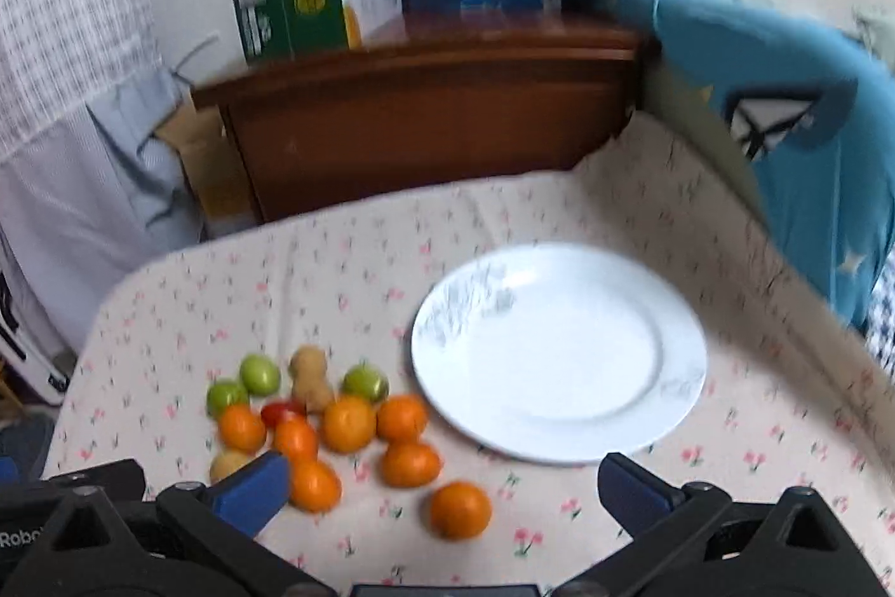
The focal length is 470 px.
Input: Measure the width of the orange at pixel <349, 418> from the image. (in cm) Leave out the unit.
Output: 3.3
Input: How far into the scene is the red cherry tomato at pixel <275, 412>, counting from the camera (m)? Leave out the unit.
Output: 0.287
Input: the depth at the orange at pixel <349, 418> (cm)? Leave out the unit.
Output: 27.2
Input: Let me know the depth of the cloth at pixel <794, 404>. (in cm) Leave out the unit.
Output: 26.2
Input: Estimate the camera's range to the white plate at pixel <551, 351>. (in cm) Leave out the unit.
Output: 32.0
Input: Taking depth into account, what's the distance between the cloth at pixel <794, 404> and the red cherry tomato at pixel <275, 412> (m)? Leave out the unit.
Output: 0.352
